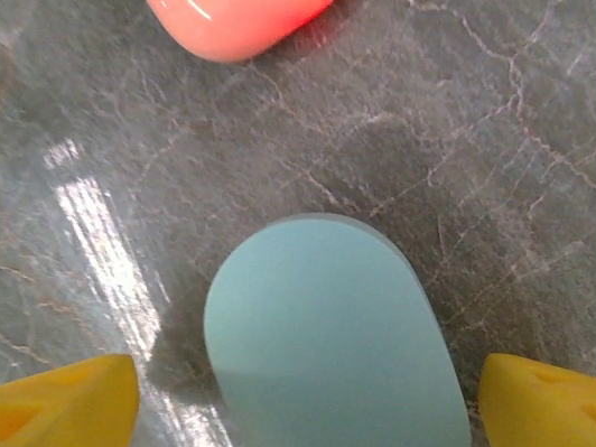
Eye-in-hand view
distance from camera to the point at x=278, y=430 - 79 millimetres
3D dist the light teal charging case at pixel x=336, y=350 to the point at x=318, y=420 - 14 millimetres
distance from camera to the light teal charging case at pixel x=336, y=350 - 75 millimetres
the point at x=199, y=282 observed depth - 104 millimetres
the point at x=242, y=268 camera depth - 77 millimetres
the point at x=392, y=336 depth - 73 millimetres
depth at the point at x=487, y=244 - 92 millimetres
